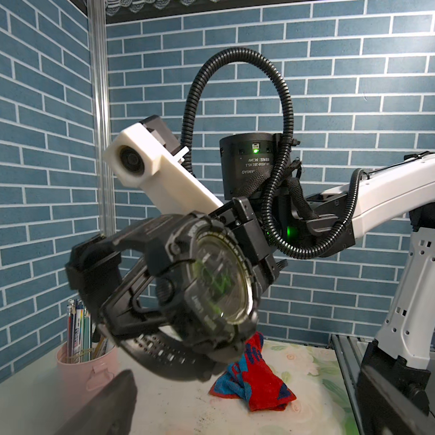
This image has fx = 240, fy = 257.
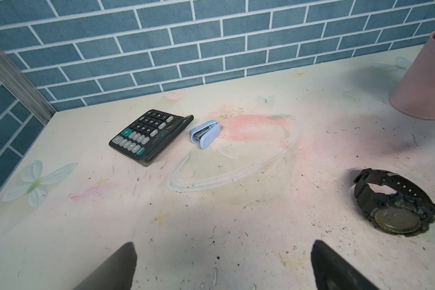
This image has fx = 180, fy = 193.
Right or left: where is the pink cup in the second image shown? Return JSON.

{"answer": "right"}

